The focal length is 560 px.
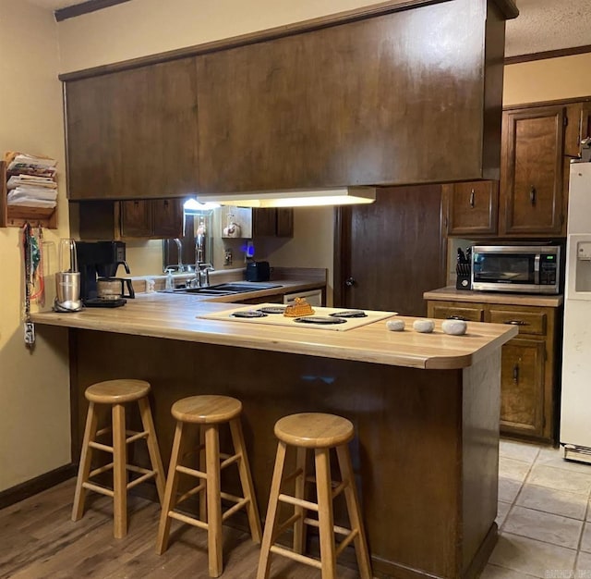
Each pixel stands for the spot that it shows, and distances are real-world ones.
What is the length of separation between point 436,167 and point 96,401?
1755 mm

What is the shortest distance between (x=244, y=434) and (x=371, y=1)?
1.87 meters

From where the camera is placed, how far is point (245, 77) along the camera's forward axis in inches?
95.2

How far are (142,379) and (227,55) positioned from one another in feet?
5.29

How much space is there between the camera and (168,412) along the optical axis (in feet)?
9.11

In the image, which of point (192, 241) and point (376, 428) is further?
point (192, 241)

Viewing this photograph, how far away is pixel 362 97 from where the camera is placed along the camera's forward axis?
2152 millimetres

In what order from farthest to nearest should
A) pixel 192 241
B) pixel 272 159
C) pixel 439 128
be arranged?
pixel 192 241 > pixel 272 159 > pixel 439 128

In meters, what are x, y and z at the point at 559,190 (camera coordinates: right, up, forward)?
(1.72, 0.64, 3.65)

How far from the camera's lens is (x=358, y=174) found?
2178mm

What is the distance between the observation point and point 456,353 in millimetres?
1826

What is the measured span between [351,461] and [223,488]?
732 millimetres

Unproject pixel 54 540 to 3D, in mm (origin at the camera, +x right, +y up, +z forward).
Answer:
(-1069, -1110, 2473)

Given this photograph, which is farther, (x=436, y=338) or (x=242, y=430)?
(x=242, y=430)

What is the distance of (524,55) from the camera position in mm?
3809

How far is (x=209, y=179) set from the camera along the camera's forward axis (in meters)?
2.55

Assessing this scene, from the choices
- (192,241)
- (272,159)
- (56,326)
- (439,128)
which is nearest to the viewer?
(439,128)

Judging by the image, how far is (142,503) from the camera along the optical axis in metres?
2.81

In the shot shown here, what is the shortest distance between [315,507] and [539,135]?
116 inches

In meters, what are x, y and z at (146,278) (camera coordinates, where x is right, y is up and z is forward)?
(-1.05, 0.07, 3.93)

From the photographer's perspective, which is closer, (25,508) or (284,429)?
(284,429)

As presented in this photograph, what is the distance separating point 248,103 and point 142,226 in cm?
131

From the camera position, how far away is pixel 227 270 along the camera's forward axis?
16.2ft
